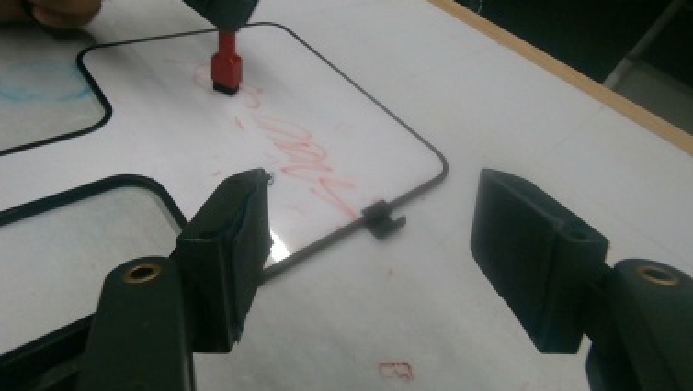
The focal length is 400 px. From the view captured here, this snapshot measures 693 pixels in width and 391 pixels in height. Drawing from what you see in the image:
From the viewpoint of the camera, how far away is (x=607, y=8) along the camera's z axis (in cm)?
141.8

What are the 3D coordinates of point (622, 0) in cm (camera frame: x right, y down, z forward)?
(95.1, -67.3, 137.2)

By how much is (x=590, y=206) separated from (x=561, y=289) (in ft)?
0.728

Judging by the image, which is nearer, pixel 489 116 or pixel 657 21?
pixel 489 116

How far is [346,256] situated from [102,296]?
0.446ft

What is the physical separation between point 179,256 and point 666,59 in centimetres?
170.5

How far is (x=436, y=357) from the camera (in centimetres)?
16.9

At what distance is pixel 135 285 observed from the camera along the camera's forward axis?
6.6 cm

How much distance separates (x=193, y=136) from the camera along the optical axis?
0.717 ft

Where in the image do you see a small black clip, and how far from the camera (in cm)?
[383, 215], 21.0 cm

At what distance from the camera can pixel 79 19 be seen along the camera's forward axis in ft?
0.779

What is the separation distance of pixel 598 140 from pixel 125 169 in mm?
342

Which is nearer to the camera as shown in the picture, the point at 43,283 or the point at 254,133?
the point at 43,283

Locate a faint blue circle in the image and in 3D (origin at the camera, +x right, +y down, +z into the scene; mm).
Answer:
(41,81), at (-178, -67, 227)

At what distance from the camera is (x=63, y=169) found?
0.607 feet

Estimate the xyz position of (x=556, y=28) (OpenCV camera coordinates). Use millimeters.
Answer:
(837, -669, 1587)

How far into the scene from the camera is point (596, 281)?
0.075m

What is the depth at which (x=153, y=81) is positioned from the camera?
0.244m

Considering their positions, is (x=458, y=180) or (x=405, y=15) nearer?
(x=458, y=180)
